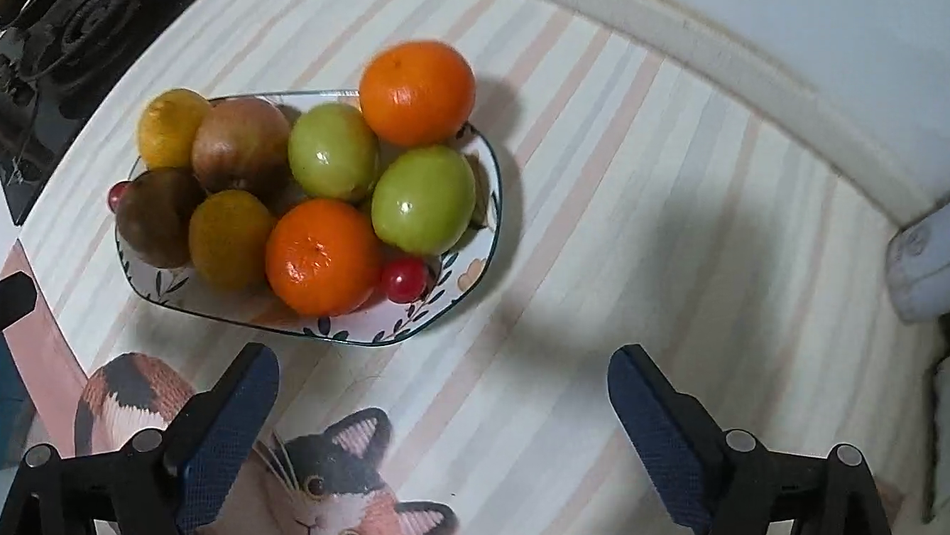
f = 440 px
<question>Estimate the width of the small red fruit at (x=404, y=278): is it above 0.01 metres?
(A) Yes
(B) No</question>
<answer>(A) Yes</answer>
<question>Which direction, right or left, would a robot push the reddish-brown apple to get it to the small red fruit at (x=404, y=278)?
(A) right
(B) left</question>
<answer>(A) right</answer>
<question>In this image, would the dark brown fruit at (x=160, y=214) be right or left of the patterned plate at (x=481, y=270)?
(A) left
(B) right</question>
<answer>(A) left</answer>
